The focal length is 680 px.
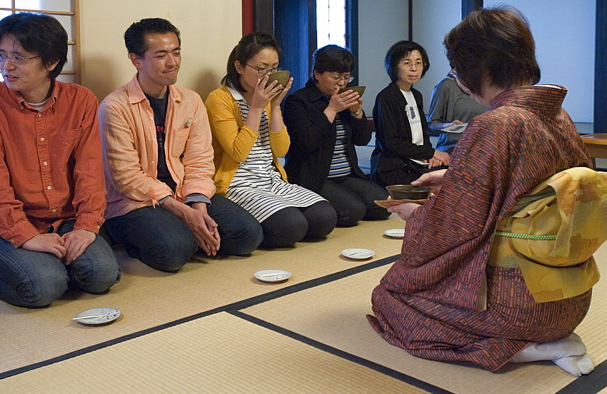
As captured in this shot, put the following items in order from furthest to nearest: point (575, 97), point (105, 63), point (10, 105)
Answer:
point (575, 97) > point (105, 63) > point (10, 105)

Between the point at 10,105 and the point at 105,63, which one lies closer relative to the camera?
the point at 10,105

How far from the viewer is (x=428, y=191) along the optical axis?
211 cm

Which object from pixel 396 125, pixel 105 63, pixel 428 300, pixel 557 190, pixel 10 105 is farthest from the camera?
pixel 396 125

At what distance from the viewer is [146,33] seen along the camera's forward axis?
3050 mm

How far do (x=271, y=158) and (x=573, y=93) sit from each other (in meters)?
6.46

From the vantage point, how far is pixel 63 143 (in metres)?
2.74

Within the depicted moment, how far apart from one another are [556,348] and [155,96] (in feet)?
6.90

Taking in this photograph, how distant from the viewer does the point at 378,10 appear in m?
9.90

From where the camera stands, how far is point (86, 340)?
7.22ft

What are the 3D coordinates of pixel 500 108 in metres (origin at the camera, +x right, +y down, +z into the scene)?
(0.53, -0.23, 1.83)

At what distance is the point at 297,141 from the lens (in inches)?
148

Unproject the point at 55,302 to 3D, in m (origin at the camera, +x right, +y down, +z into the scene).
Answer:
(-0.96, 0.41, 2.60)

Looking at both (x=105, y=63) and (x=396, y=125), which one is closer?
(x=105, y=63)

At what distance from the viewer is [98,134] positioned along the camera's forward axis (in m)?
2.85

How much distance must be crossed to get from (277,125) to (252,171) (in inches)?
11.0

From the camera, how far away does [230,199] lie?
11.4ft

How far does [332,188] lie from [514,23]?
2.18 m

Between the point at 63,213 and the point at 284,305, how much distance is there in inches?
40.8

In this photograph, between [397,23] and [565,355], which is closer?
[565,355]

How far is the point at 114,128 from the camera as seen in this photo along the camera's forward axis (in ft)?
10.0

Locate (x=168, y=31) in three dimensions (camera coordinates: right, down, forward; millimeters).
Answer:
(-615, -755, 3089)

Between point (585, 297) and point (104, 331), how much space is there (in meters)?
1.51
